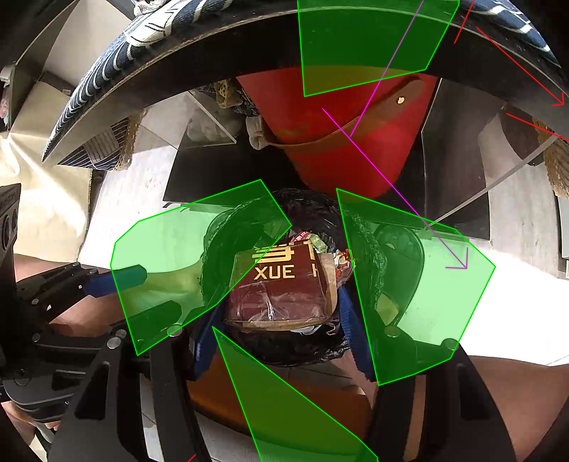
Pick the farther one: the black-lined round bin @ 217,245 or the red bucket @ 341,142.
black-lined round bin
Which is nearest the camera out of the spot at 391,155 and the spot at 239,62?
spot at 239,62
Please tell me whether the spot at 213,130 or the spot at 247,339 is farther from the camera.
spot at 213,130
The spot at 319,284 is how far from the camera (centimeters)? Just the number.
11.0
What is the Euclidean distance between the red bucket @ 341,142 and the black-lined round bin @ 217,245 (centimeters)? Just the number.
23.4
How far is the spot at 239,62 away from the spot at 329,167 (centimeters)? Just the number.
20.9
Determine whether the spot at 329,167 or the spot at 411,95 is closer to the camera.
spot at 411,95
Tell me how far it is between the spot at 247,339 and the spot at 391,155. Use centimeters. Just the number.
32.9
